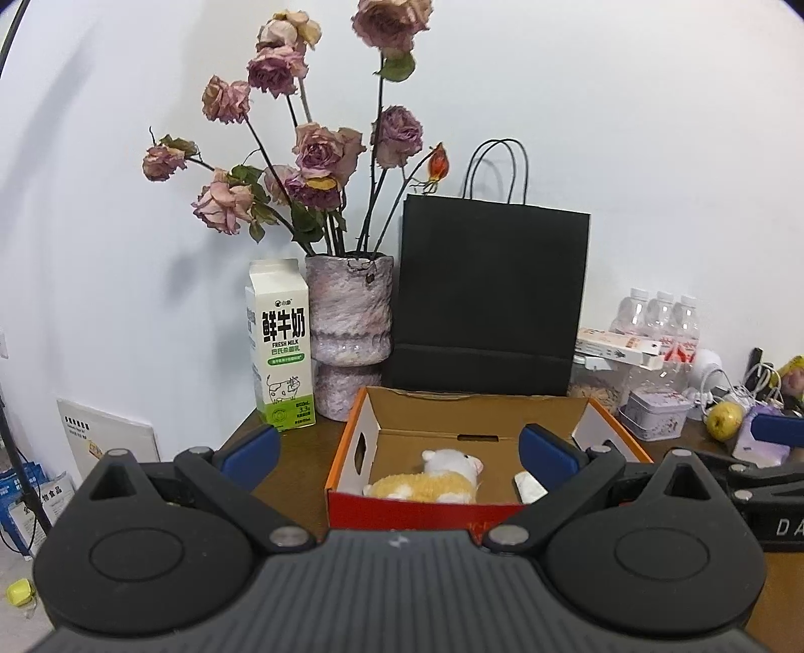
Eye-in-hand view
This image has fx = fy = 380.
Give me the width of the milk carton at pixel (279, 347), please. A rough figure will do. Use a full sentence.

Width-wise, the milk carton at pixel (279, 347) comes in at 78 mm.

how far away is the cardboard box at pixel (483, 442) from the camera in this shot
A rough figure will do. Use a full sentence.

From where the picture was taken, the cardboard box at pixel (483, 442) is about 496 mm away.

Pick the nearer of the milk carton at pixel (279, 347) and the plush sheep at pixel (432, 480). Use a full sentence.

The nearer to the camera, of the milk carton at pixel (279, 347) and the plush sheep at pixel (432, 480), is the plush sheep.

